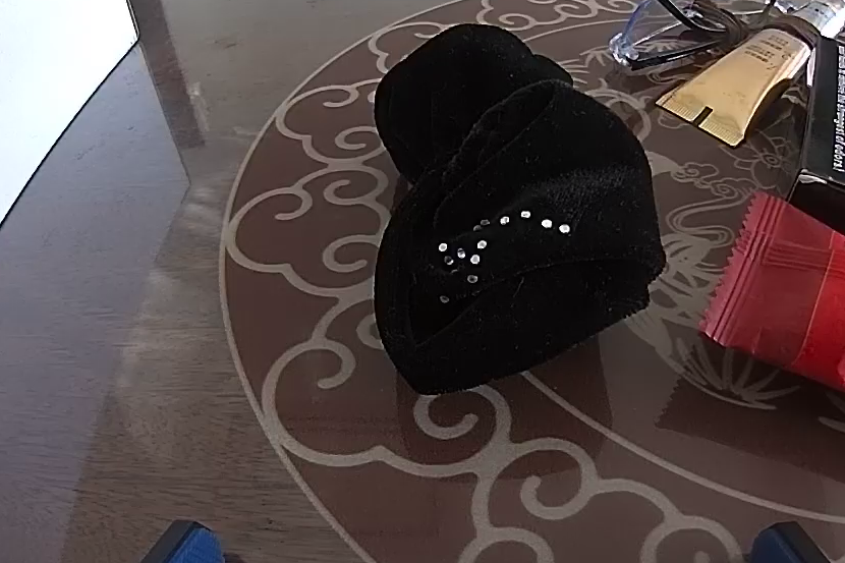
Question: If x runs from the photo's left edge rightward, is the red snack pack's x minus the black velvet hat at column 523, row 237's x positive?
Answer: Yes.

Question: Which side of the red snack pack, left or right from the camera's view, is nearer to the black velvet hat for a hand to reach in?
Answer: Left.

